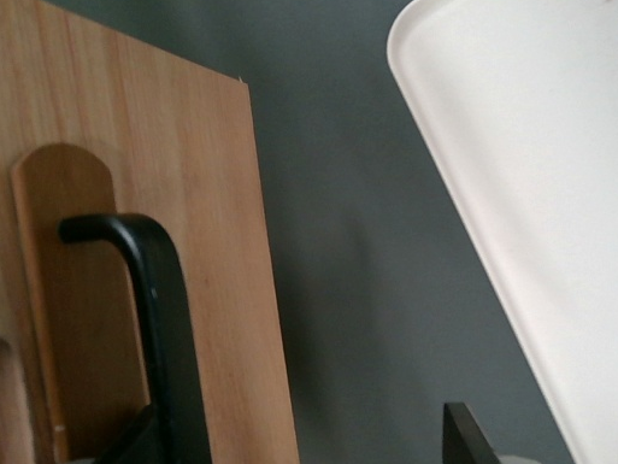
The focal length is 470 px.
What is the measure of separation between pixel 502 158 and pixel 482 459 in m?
0.260

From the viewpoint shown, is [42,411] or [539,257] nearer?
[42,411]

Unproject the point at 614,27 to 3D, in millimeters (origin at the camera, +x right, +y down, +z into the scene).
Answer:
(191, -128, 285)

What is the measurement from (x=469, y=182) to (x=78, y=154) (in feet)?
0.863

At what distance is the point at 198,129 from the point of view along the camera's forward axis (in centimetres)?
20.3

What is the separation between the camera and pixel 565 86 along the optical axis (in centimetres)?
29.9

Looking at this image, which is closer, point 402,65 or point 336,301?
point 402,65

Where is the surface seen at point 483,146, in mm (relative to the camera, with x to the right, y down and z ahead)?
(124, -61, 326)

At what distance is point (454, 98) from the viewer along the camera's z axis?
33.3 centimetres

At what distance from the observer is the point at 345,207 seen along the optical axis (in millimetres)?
379

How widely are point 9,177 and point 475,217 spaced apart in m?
0.284

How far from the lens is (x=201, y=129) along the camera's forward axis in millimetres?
205

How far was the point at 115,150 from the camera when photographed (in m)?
0.165

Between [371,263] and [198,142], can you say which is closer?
[198,142]

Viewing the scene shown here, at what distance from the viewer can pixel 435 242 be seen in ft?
1.137

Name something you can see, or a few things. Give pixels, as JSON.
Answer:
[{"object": "thin black wire handle", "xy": [163, 323]}]

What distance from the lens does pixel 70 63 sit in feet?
0.512

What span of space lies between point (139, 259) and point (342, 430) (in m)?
0.325
